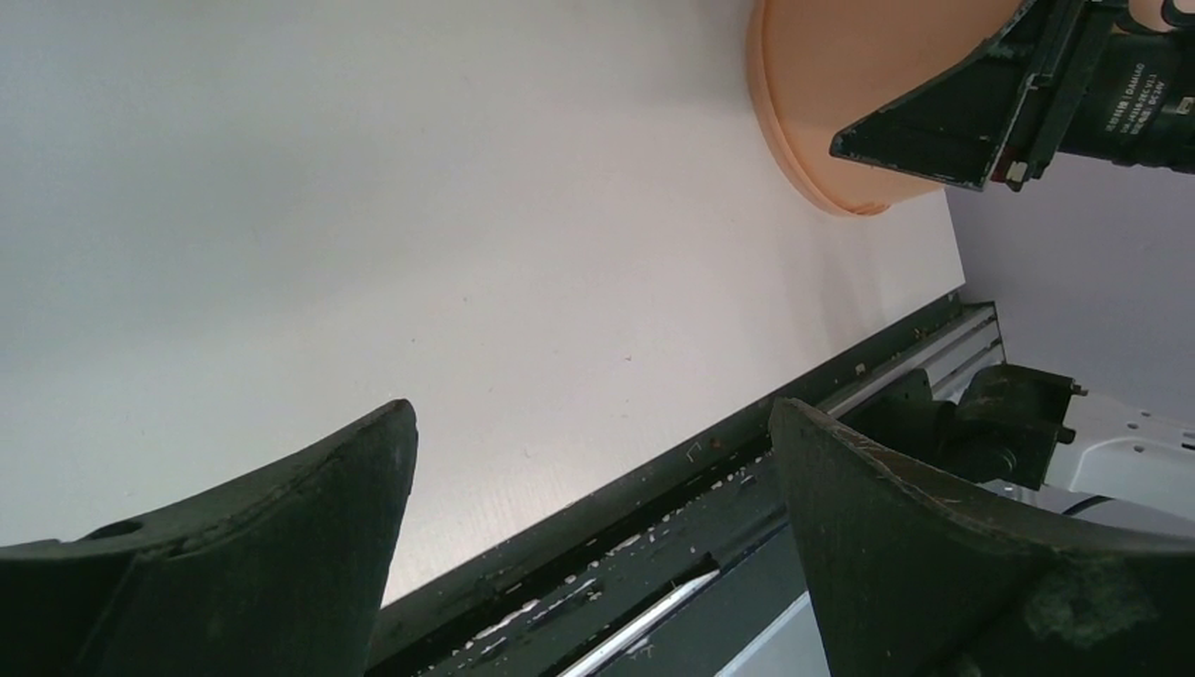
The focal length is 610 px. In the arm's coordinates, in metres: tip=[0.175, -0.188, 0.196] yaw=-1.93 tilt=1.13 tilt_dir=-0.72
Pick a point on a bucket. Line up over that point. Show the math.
Bucket: pixel (840, 55)
Spot straight below the gripper: (371, 418)
Offset right in the image ~ 0.309 m
Offset up in the image ~ 0.269 m
Image right, in the arm's axes = (cos(yaw), sin(yaw)) = (cos(-1.93), sin(-1.93)) = (-0.352, -0.936)
Image up, in the arm's axes = (-sin(yaw), cos(yaw)) = (0.936, -0.352)
Move = offset right * image right + offset up * image up = 0.309 * (-0.352, -0.936) + 0.269 * (0.936, -0.352) = (0.143, -0.384) m
Target = tip + move = (0.175, -0.188) + (0.143, -0.384) = (0.318, -0.572) m
Distance to move = sqrt(0.143**2 + (-0.384)**2) = 0.410 m
Lined up before moving (within 0.02 m)? 0.410 >= 0.02, so no
